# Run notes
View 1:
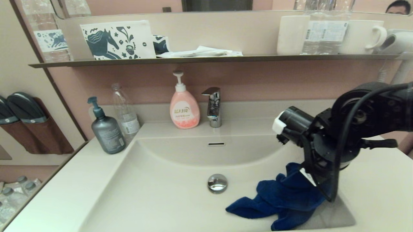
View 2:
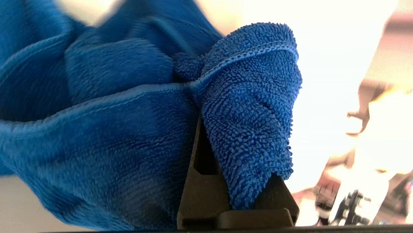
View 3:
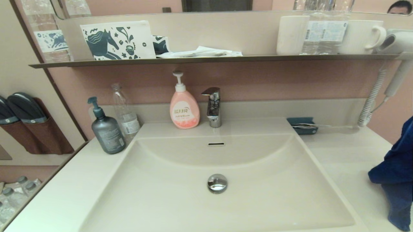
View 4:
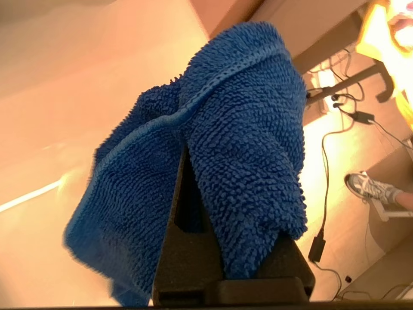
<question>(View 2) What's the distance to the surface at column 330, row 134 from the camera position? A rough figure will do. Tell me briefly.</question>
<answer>I'd estimate 40 cm.</answer>
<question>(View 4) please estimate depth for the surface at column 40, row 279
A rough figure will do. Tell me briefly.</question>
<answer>Looks like 29 cm.</answer>
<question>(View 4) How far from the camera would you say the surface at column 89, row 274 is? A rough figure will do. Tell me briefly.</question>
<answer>31 cm from the camera.</answer>
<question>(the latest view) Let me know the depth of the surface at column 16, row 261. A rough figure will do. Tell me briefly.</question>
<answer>Depth: 29 cm.</answer>
